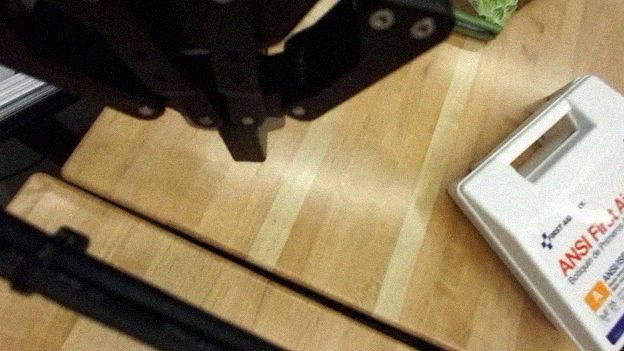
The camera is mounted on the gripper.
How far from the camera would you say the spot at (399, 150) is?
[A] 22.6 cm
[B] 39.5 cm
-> B
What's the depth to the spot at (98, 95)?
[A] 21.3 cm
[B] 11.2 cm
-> B
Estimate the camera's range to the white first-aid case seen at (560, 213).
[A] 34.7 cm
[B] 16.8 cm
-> A
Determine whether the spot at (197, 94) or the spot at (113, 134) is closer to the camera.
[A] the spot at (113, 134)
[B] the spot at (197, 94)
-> B
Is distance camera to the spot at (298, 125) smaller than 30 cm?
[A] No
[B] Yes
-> A
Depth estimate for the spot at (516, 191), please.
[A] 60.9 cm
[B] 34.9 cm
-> B
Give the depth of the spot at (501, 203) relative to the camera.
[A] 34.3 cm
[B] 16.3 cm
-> A
